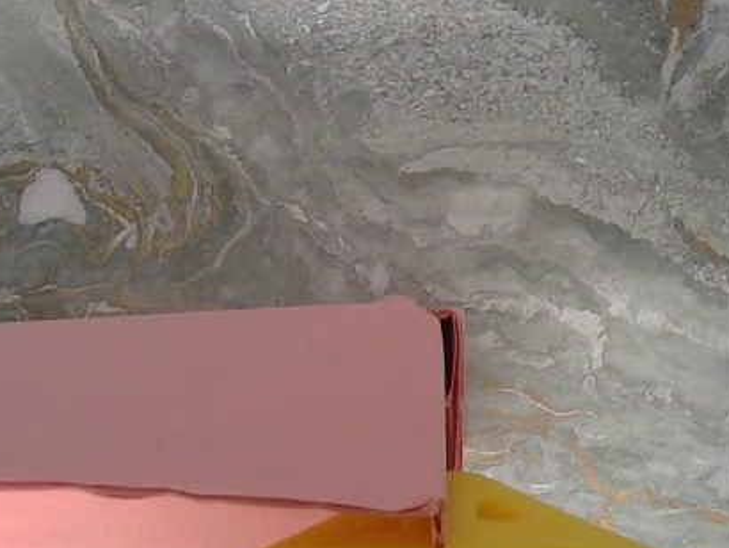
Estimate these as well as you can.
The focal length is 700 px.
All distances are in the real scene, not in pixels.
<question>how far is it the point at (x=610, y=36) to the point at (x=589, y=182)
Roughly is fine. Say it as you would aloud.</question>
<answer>Forty-four millimetres.</answer>
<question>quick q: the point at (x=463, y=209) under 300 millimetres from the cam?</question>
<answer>Yes.</answer>
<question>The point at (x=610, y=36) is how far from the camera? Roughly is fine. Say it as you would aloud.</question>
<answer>One hundred ninety-six millimetres.</answer>
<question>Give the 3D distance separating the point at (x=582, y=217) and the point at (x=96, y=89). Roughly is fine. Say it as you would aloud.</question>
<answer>One hundred fifty-three millimetres.</answer>
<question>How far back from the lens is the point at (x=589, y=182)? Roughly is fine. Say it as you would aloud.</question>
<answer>One hundred ninety-seven millimetres.</answer>
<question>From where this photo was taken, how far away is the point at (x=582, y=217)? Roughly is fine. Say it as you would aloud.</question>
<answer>One hundred ninety-seven millimetres.</answer>
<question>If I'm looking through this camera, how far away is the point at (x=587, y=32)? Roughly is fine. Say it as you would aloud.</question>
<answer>One hundred ninety-seven millimetres.</answer>
